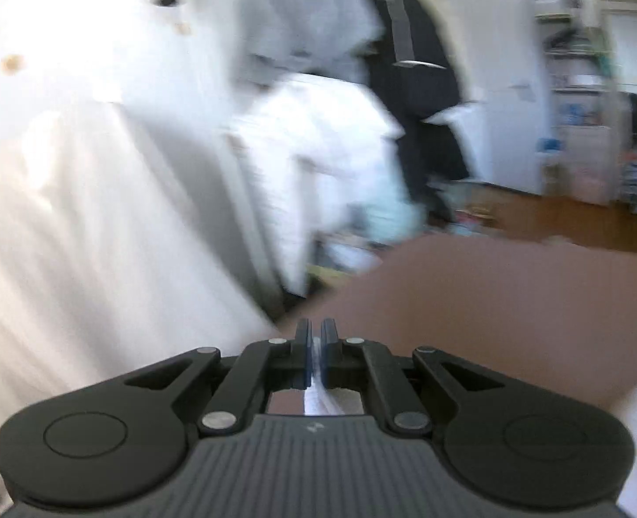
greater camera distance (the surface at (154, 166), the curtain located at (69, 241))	surface at (154, 166)
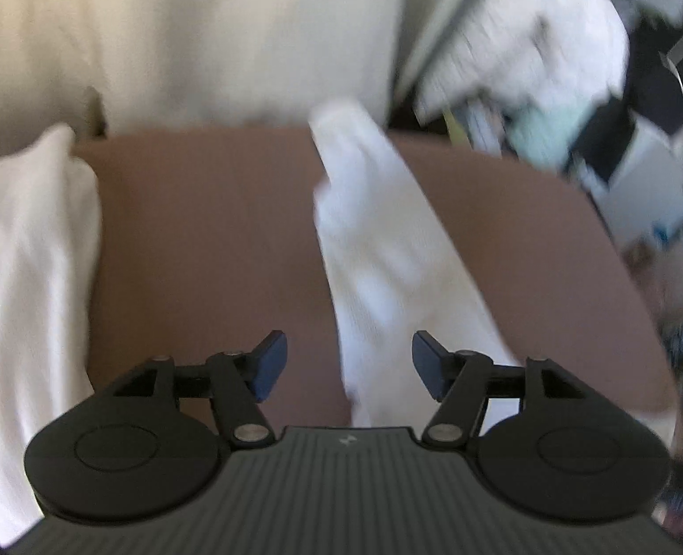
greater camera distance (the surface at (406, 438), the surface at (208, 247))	surface at (208, 247)
